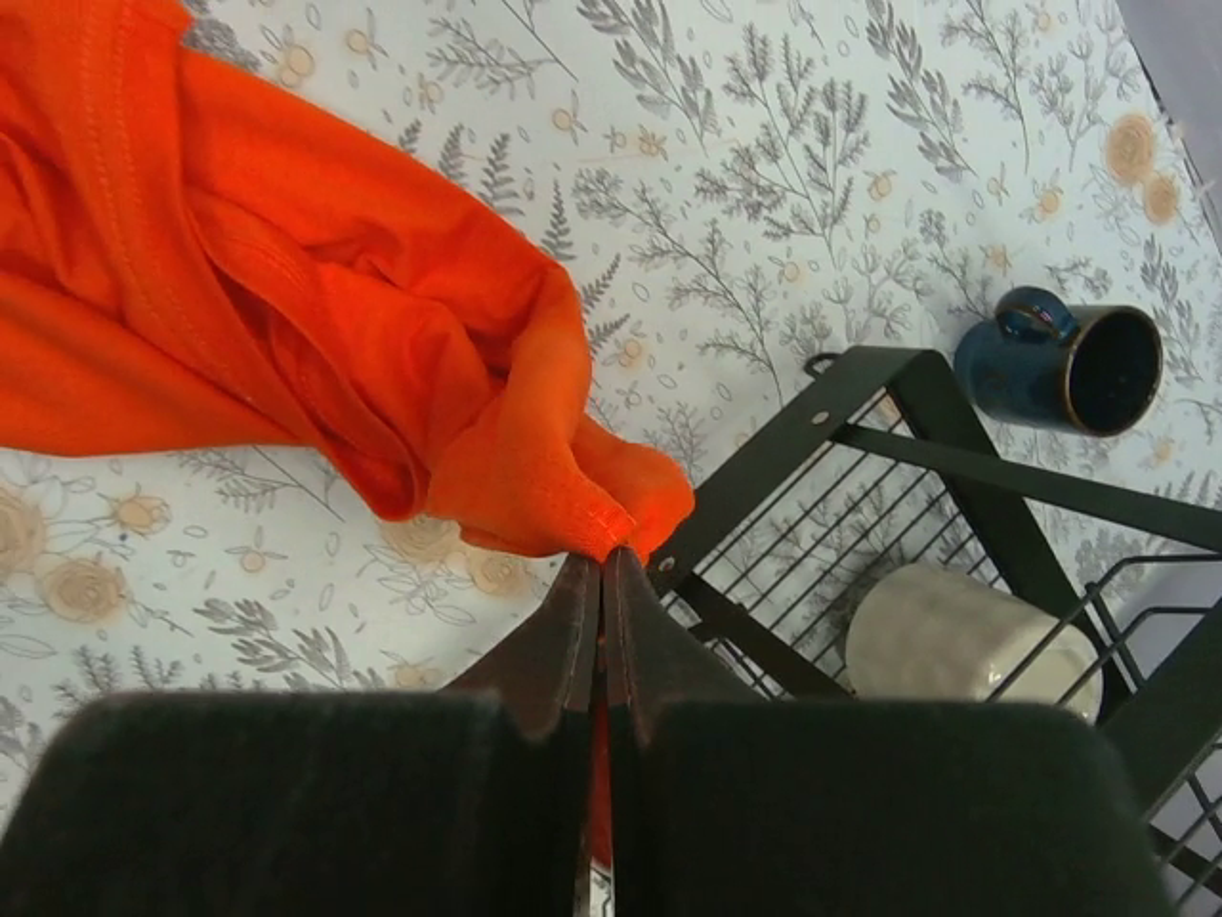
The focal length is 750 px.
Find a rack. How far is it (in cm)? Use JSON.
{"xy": [875, 476], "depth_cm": 41.2}
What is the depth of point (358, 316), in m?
0.285
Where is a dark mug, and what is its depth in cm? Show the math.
Position in the image: (1051, 363)
Edge pixels: (1045, 427), (1069, 307)
Size in pixels = √((1069 - 1045)² + (427 - 307)²) = 122 px
Real size ≈ 5.9 cm
Depth = focal length × real size / size in pixels = 750 × 5.9 / 122 = 36.3 cm
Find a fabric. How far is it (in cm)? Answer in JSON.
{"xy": [231, 268], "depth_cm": 26.9}
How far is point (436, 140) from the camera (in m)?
0.316
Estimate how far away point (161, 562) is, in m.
0.312
